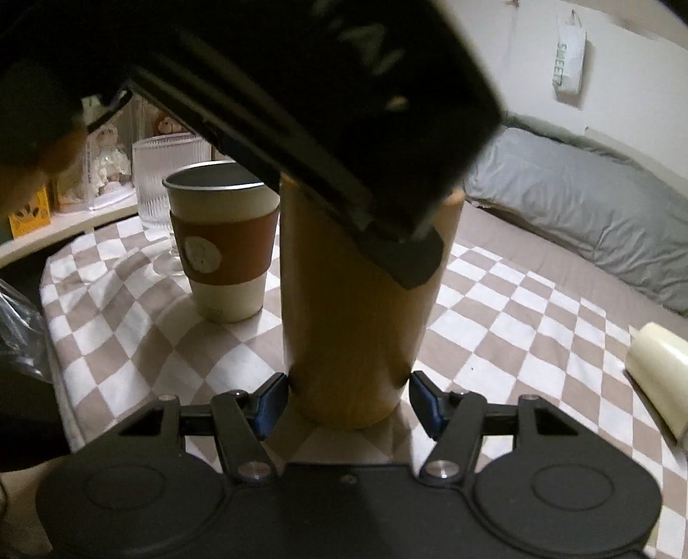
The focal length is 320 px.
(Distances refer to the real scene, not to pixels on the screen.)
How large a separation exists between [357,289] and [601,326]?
343 millimetres

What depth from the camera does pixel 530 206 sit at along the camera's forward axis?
0.798 metres

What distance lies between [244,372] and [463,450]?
16.0 centimetres

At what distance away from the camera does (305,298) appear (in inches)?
4.42

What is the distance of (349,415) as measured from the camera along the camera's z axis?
0.497 ft

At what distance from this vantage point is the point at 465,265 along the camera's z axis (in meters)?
0.361

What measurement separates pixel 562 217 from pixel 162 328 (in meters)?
0.955

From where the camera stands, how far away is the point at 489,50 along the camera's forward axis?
0.964 meters

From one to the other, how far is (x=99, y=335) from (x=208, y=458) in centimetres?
17.2

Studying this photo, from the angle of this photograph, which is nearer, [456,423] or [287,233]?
[456,423]

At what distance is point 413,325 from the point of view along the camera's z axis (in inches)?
4.70

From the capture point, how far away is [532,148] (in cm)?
84.5

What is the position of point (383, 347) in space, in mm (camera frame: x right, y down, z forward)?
(11, 18, 119)

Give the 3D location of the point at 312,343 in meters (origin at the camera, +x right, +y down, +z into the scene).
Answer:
(-0.016, 0.017, 0.123)

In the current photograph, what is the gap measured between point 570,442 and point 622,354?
1.011ft

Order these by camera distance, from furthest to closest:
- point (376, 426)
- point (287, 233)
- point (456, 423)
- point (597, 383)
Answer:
point (597, 383), point (376, 426), point (287, 233), point (456, 423)

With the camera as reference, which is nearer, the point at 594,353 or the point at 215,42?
the point at 215,42

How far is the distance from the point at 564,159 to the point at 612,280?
432mm

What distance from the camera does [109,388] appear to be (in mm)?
177

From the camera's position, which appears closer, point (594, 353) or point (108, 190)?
point (594, 353)

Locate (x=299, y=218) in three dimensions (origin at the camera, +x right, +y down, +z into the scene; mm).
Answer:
(-17, -25, 95)

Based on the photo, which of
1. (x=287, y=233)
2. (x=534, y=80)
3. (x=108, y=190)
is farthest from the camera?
(x=534, y=80)

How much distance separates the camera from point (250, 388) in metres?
0.184
